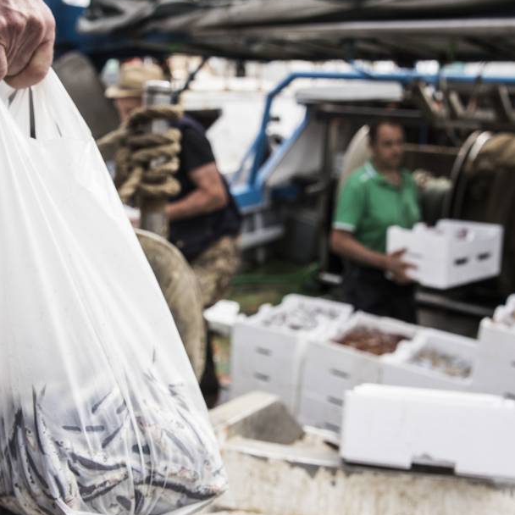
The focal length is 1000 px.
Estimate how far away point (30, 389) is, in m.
1.548
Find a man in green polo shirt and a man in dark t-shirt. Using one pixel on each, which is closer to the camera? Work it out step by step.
Man in green polo shirt: at (371, 224), depth ≈ 428.8 cm
Man in dark t-shirt: at (194, 204), depth ≈ 364.7 cm
Comparison: 364.7 < 428.8
Closer to the camera: man in dark t-shirt
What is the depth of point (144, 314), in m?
1.616
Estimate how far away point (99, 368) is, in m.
1.563
